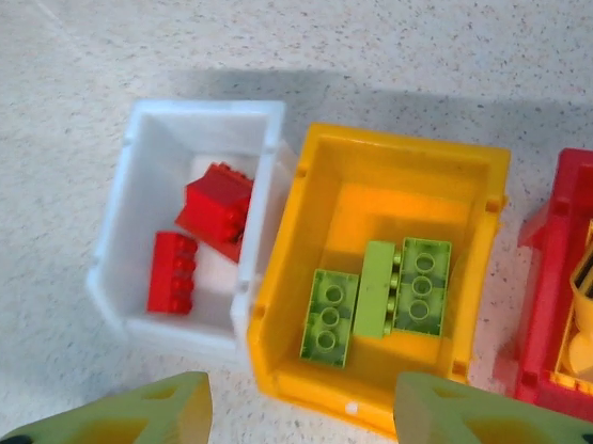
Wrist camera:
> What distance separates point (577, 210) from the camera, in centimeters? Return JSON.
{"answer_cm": 25.4}
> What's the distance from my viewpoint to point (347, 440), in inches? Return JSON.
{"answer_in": 11.2}
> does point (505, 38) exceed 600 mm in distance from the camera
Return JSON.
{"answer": false}
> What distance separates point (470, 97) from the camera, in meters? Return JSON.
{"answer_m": 0.327}
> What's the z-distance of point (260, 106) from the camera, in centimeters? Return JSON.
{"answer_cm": 28.1}
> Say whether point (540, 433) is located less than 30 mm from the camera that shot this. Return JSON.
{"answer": false}
